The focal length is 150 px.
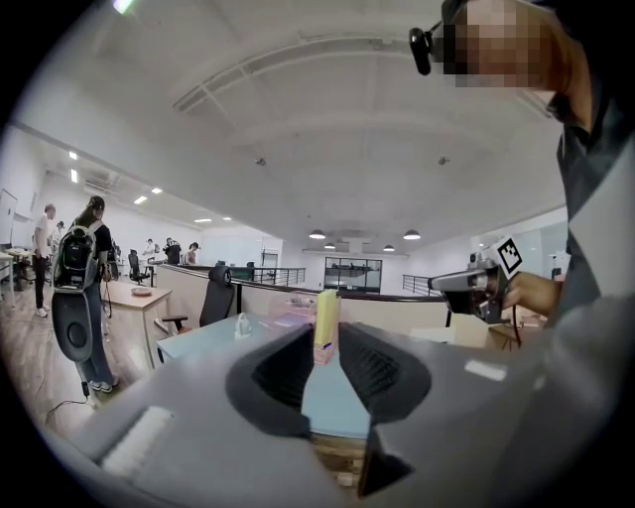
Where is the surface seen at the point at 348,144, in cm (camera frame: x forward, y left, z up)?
(244.5, -53.7, 202.0)

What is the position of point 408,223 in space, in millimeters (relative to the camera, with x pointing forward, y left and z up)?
(4872, -3157, 986)

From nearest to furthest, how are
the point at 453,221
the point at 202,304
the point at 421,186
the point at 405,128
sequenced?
the point at 202,304, the point at 405,128, the point at 421,186, the point at 453,221

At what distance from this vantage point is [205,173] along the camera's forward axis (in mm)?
2085

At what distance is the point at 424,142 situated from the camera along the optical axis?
1.999m

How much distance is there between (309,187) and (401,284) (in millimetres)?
5909

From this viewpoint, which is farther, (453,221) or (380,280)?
(380,280)

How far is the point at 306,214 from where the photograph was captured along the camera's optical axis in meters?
5.413

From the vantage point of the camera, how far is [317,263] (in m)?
6.935

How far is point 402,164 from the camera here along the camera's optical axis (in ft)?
8.622

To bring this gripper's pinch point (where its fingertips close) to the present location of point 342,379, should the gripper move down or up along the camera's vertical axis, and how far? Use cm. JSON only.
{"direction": "down", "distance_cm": 48.3}

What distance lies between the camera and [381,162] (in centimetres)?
271.3

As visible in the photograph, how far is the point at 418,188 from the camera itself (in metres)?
3.166

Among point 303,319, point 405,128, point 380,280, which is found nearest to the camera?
point 303,319

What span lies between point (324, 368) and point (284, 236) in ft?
16.595

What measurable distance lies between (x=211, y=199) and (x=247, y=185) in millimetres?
964

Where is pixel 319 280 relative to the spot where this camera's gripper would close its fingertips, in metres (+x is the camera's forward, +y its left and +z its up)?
(6.621, 0.021, -1.281)

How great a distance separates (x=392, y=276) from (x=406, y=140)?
19.098 feet

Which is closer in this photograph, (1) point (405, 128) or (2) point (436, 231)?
(1) point (405, 128)

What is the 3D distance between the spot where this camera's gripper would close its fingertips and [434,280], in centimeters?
22.4

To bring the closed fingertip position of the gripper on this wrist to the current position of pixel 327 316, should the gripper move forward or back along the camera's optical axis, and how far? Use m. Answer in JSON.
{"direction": "forward", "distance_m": 0.624}

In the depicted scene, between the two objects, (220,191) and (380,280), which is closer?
(220,191)

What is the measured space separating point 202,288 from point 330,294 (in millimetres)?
1383

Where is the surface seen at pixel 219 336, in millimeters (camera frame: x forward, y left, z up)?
(689, 573, -490)

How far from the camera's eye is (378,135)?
214.1 cm

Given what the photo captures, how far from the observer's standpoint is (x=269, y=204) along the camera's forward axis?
156.28 inches

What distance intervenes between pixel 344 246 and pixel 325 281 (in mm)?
1847
